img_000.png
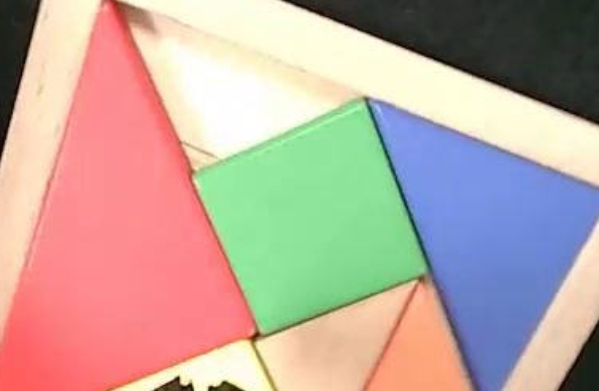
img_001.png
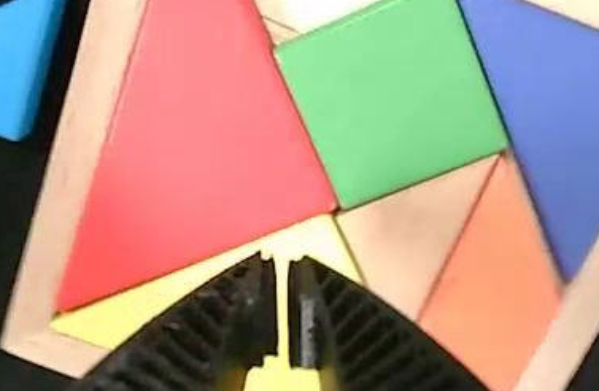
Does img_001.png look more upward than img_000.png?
No.
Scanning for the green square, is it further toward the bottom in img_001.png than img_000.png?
No.
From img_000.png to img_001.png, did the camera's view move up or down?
Down.
